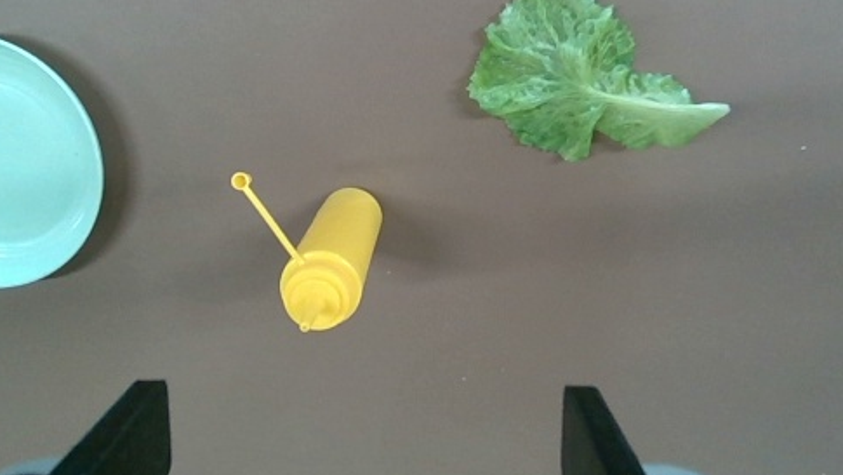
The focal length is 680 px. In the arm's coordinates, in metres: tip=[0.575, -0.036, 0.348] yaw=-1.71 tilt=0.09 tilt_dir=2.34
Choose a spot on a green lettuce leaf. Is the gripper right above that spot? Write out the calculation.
Green lettuce leaf: pixel (579, 77)
Where the gripper would land: (424, 146)
Error right in the image: about 0.111 m
Error up in the image: about 0.054 m
Image right, in the arm's axes = (cos(yaw), sin(yaw)) = (cos(-1.71), sin(-1.71)) = (-0.139, -0.990)
Image up, in the arm's axes = (-sin(yaw), cos(yaw)) = (0.990, -0.139)
Move = error right * image right + error up * image up = 0.111 * (-0.139, -0.990) + 0.054 * (0.990, -0.139) = (0.038, -0.117) m
Target = tip + move = (0.575, -0.036) + (0.038, -0.117) = (0.613, -0.153) m
Length of the move = sqrt(0.038^2 + (-0.117)^2) = 0.123 m
Lined up (within 0.02 m)? 0.123 >= 0.02, so no
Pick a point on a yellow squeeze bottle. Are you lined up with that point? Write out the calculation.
Yellow squeeze bottle: pixel (329, 260)
Where the gripper would land: (424, 146)
Error right in the image: about -0.049 m
Error up in the image: about -0.041 m
Image right, in the arm's axes = (cos(yaw), sin(yaw)) = (cos(-1.71), sin(-1.71)) = (-0.139, -0.990)
Image up, in the arm's axes = (-sin(yaw), cos(yaw)) = (0.990, -0.139)
Move = error right * image right + error up * image up = -0.049 * (-0.139, -0.990) + (-0.041) * (0.990, -0.139) = (-0.034, 0.054) m
Target = tip + move = (0.575, -0.036) + (-0.034, 0.054) = (0.541, 0.018) m
Length of the move = sqrt((-0.034)^2 + 0.054^2) = 0.064 m
Lined up (within 0.02 m)? 0.064 >= 0.02, so no
